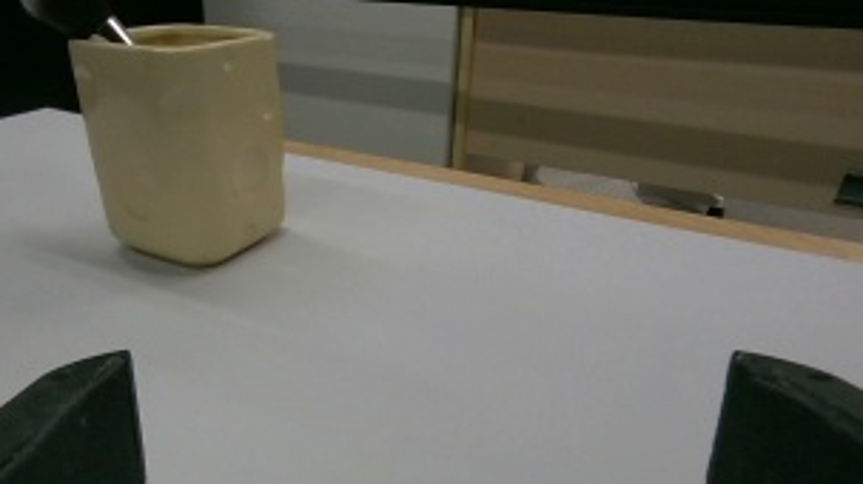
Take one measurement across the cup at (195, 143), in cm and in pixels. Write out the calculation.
Real size ≈ 9.8 cm
Edge pixels: (91, 154), (281, 135)
Size in pixels = sqrt((281 - 91)^2 + (154 - 135)^2) = 191 px
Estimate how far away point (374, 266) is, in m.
0.337
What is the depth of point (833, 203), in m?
1.209
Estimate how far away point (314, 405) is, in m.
0.236
